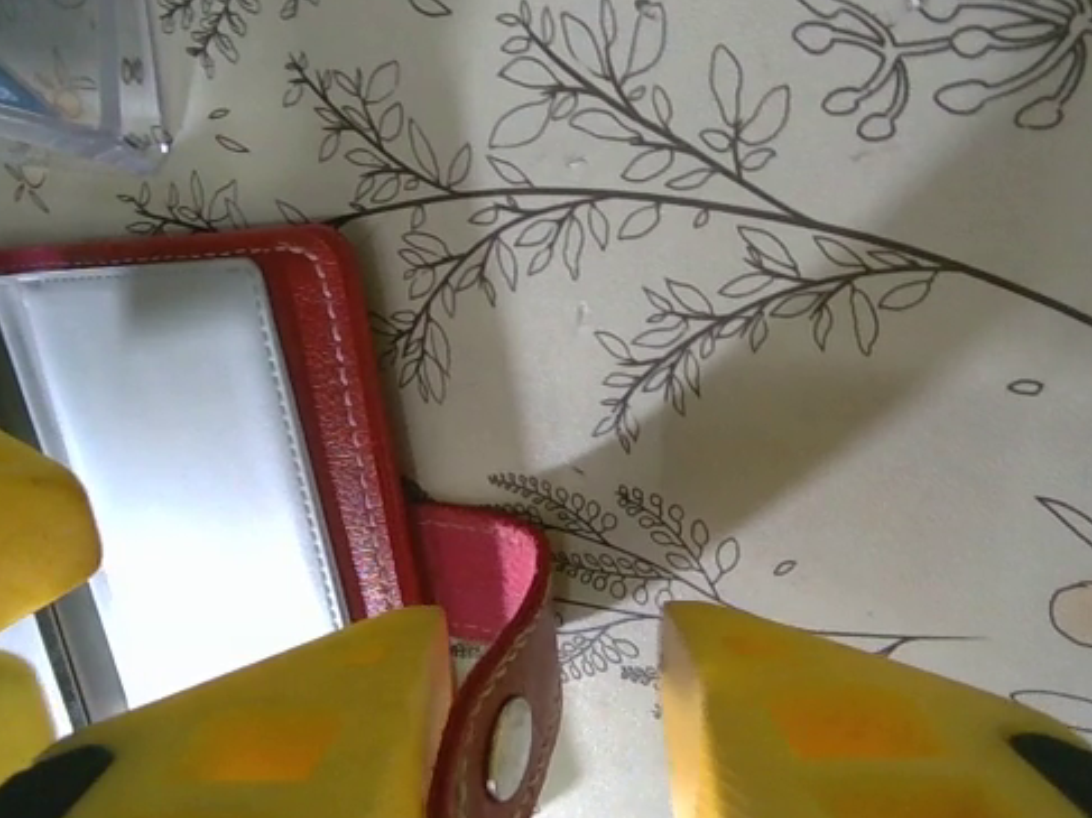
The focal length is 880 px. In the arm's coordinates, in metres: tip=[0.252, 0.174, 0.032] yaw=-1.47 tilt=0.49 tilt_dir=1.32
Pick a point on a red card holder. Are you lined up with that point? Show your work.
Red card holder: at (476, 561)
Going straight down, the gripper lands at: (629, 549)
Gap right in the picture ≈ -0.022 m
Gap up in the picture ≈ -0.006 m
Picture right, in the arm's axes = (cos(yaw), sin(yaw)) = (cos(-1.47), sin(-1.47)) = (0.101, -0.995)
Picture up, in the arm's axes = (-sin(yaw), cos(yaw)) = (0.995, 0.101)
Move = gap right × picture right + gap up × picture up = -0.022 × (0.101, -0.995) + (-0.006) × (0.995, 0.101) = (-0.008, 0.021) m
Target = tip + move = (0.252, 0.174) + (-0.008, 0.021) = (0.244, 0.195) m
Distance to move = √((-0.008)² + 0.021²) = 0.022 m
Lined up (within 0.02 m)? 0.022 ≥ 0.02, so no
